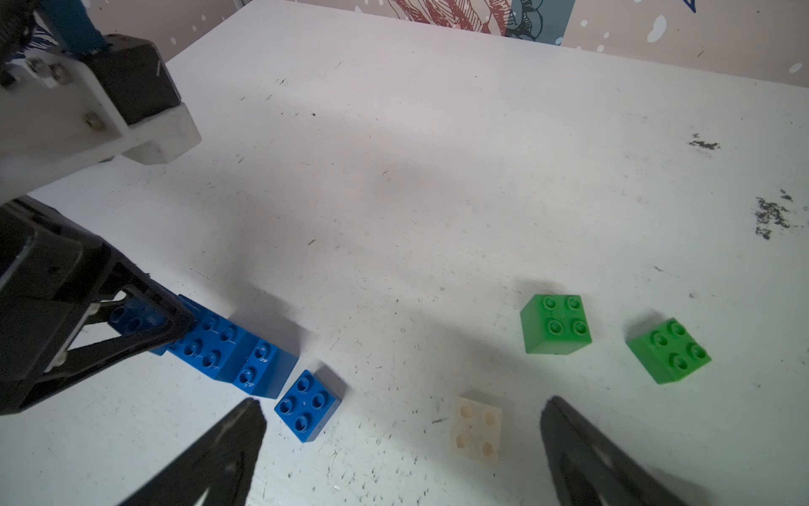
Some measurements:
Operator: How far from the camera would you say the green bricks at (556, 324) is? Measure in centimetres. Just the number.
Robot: 19.5
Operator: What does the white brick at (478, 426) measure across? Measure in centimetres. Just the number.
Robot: 3.1
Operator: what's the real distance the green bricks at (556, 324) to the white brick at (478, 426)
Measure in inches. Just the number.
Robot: 3.3
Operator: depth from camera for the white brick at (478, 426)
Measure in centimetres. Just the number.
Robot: 18.5
